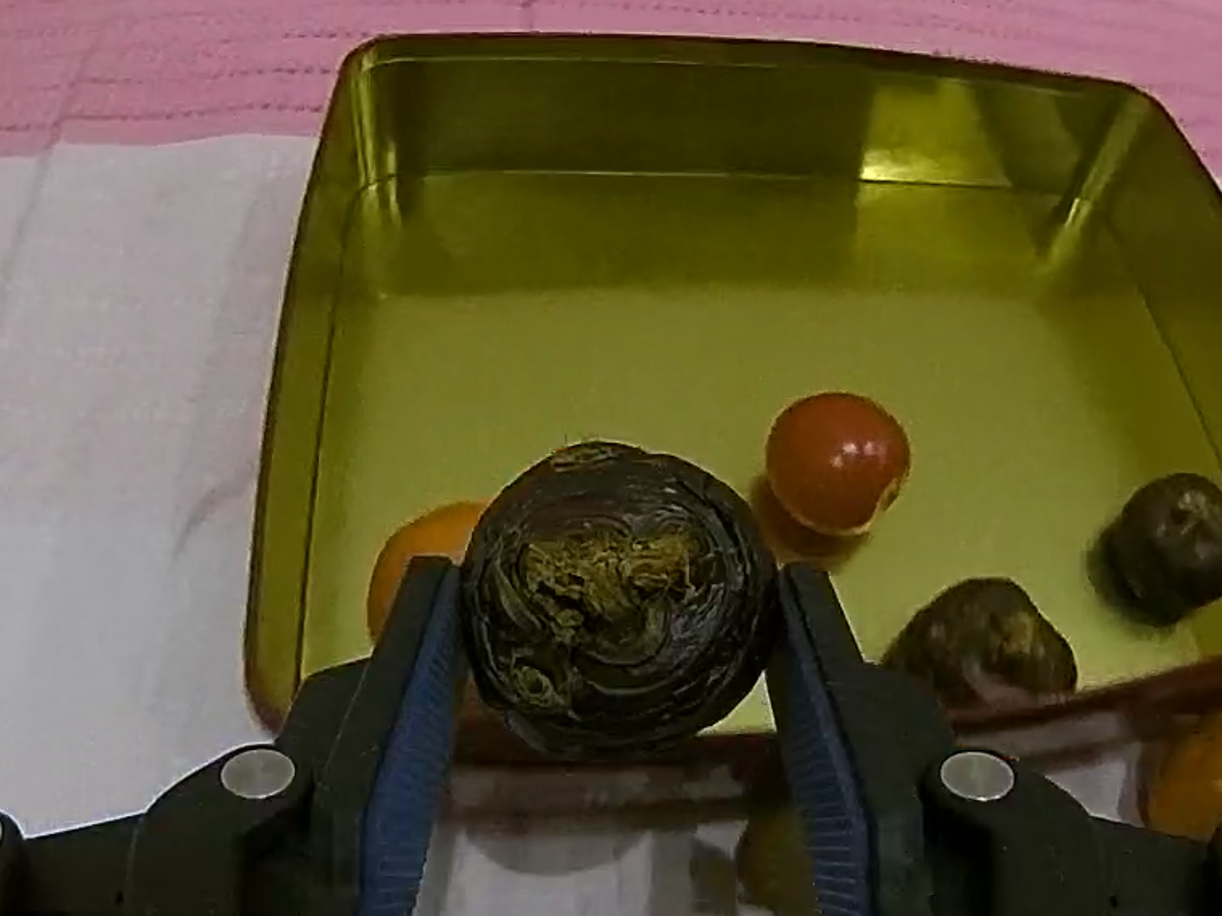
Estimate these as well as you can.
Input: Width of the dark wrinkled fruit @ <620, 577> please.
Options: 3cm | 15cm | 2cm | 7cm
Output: 3cm
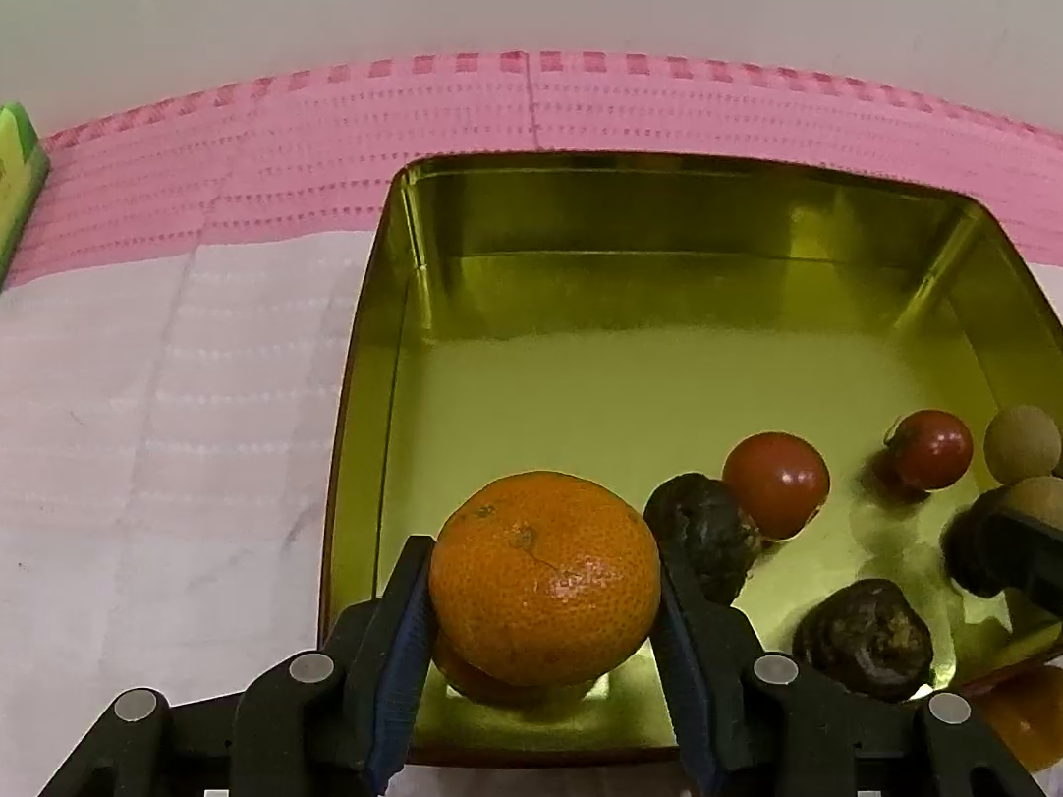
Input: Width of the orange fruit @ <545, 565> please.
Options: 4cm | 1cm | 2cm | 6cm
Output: 4cm
